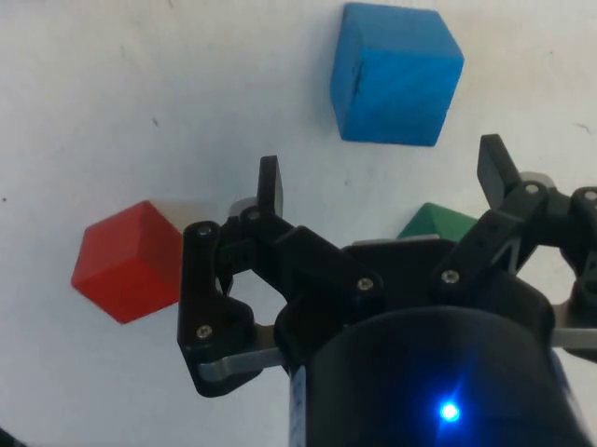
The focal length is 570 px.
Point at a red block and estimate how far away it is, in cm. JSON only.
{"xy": [129, 261], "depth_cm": 32.8}
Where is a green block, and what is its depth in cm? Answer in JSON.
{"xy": [439, 223], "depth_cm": 36.6}
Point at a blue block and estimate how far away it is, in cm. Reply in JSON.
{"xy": [396, 74], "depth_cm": 25.5}
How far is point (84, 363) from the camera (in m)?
0.484
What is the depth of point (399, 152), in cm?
35.0
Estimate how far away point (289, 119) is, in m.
0.327
